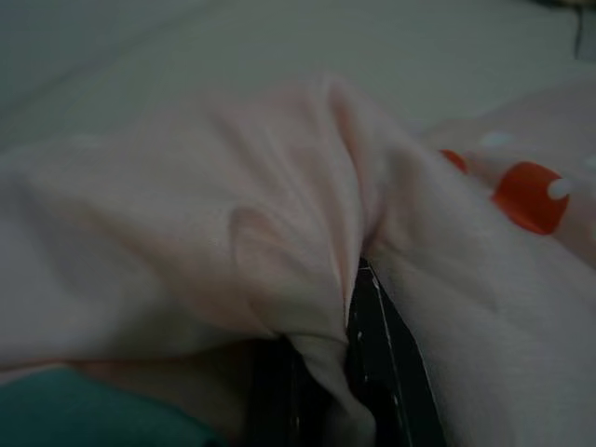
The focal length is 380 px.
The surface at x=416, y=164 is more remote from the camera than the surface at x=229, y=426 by 0.022 metres.
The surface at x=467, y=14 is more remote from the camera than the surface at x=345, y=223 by 0.782 metres.
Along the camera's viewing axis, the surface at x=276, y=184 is 0.085 metres out.
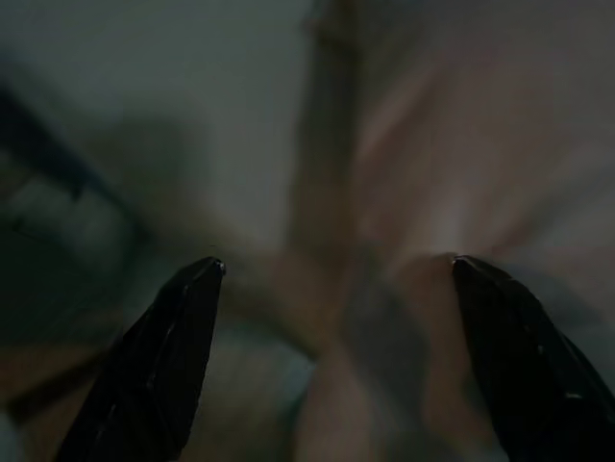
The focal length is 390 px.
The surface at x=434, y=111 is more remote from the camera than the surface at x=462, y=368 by 0.022 metres.
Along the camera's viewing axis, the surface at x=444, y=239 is 0.119 metres out.
